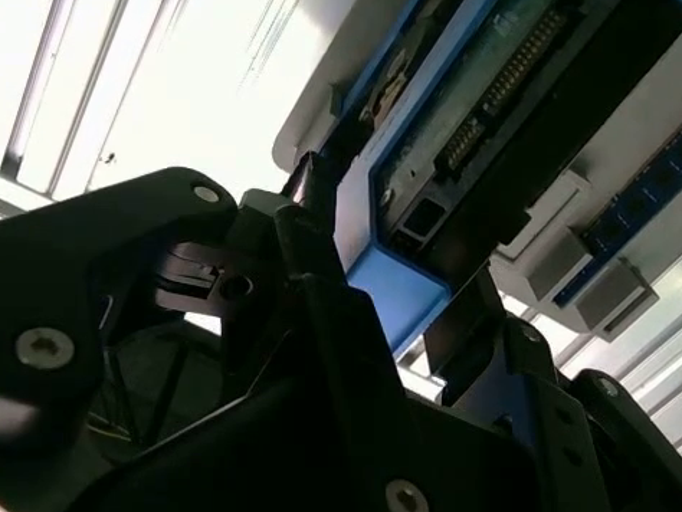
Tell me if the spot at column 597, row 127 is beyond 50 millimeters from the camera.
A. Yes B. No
A

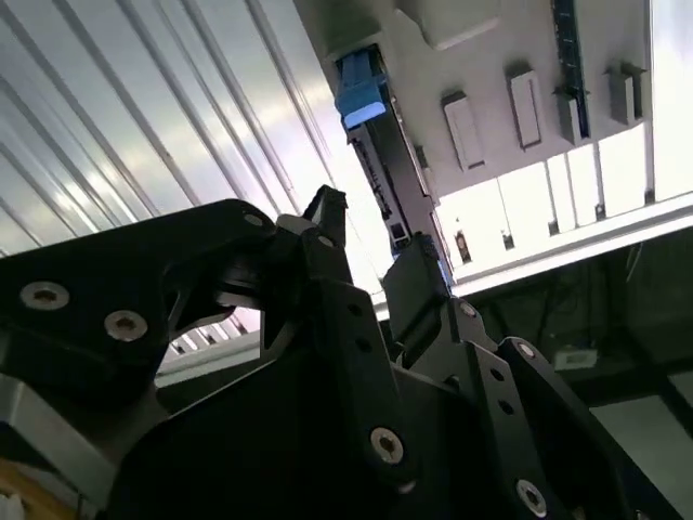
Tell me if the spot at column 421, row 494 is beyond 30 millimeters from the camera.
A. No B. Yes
B

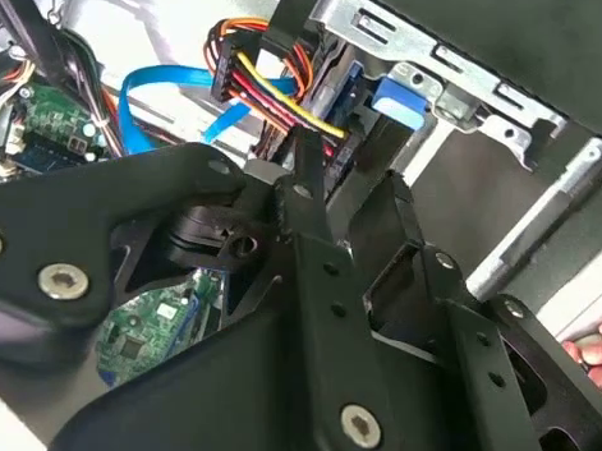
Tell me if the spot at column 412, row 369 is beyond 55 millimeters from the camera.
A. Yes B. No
A

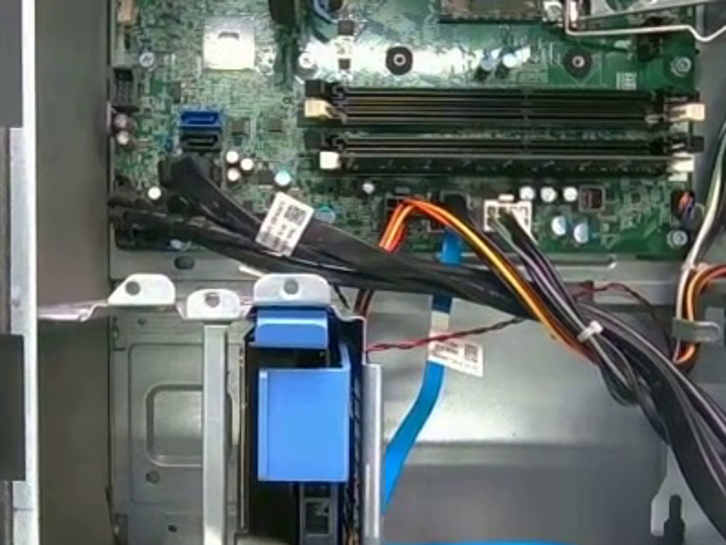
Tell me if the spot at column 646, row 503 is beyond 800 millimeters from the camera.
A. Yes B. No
B

